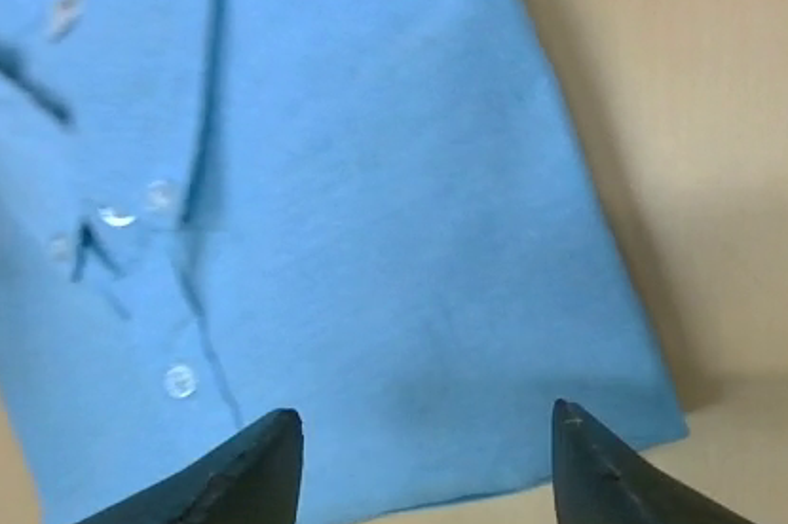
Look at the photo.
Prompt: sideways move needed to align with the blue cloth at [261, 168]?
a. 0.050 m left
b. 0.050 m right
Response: a. 0.050 m left

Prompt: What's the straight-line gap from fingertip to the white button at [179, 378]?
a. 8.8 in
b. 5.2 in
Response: b. 5.2 in

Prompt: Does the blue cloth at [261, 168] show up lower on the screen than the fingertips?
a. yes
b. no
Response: b. no

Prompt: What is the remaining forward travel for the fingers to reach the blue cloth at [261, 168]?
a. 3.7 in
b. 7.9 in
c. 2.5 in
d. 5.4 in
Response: a. 3.7 in

